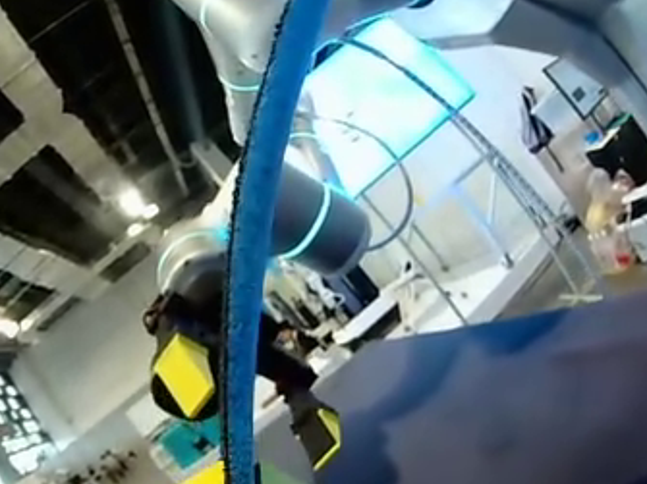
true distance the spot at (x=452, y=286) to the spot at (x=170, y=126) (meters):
4.96
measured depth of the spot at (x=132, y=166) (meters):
6.26
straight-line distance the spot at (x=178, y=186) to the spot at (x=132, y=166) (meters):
1.05
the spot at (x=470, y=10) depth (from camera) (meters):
0.46
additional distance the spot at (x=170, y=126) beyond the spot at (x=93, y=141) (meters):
1.07
